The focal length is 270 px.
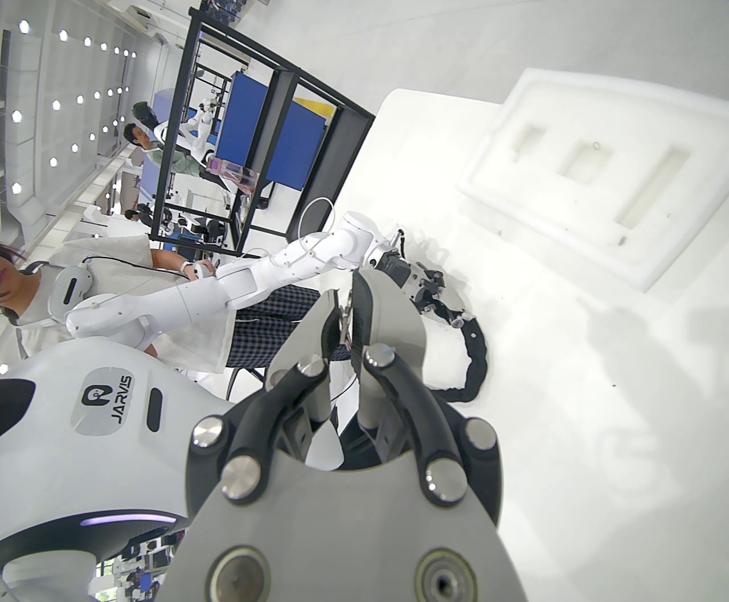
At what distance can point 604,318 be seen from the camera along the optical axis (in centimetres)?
32.6

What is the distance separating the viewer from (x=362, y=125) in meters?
1.153

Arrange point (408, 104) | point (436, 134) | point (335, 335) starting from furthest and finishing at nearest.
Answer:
point (408, 104), point (436, 134), point (335, 335)

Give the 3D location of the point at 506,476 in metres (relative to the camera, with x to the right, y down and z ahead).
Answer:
(0.227, 0.275, 0.389)

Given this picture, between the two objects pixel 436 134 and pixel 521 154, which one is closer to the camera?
pixel 521 154

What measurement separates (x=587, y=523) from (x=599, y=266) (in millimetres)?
317

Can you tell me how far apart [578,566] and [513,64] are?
1539 mm

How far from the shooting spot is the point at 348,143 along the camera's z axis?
1222 mm

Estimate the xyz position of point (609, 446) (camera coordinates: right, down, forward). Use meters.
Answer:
(0.308, 0.186, 0.302)

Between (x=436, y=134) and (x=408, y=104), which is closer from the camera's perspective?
(x=436, y=134)

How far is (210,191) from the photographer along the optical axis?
15.581 feet

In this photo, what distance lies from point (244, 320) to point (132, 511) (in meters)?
0.754

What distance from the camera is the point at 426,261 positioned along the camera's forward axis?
1.844ft

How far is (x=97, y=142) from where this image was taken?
474.1 centimetres

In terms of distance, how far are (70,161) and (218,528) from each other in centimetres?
705.0

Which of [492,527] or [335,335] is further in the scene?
[335,335]

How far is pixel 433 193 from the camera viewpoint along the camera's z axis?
56.7 cm

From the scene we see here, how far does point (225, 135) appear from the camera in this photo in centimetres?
184.9

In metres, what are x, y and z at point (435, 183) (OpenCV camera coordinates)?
(0.169, -0.224, 0.566)

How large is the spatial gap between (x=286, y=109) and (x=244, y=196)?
0.462 meters

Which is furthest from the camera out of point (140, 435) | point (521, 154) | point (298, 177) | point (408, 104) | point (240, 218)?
point (298, 177)

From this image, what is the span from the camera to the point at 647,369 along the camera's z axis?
0.938 feet

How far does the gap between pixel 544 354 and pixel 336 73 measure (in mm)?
2698
